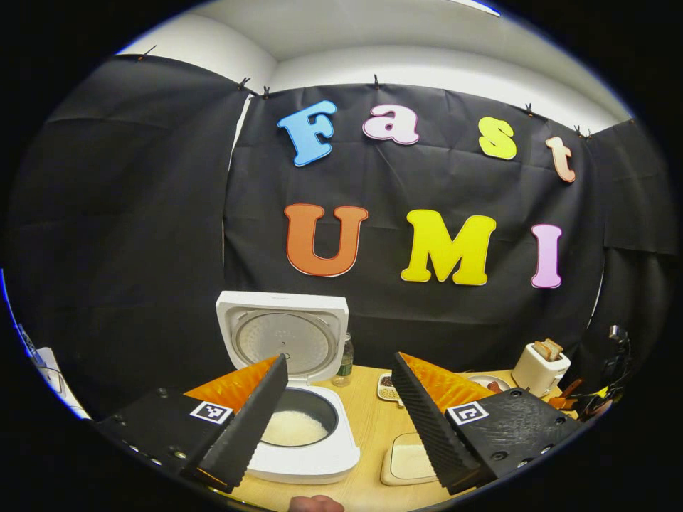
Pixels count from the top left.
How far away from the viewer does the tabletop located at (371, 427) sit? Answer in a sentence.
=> The picture puts the tabletop located at (371, 427) at a depth of 15 inches.
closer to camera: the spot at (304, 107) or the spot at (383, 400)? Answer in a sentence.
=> Comparing the spot at (304, 107) with the spot at (383, 400), the nearer to the camera is the spot at (383, 400).
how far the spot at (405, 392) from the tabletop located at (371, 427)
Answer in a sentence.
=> The distance from the spot at (405, 392) to the tabletop located at (371, 427) is 18 inches.
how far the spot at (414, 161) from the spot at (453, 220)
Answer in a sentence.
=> Measured point to point, the spot at (414, 161) and the spot at (453, 220) are 11 inches apart.
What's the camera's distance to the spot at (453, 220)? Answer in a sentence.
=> The distance between the lens and the spot at (453, 220) is 27 inches.
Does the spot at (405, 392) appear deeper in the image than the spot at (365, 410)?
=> no
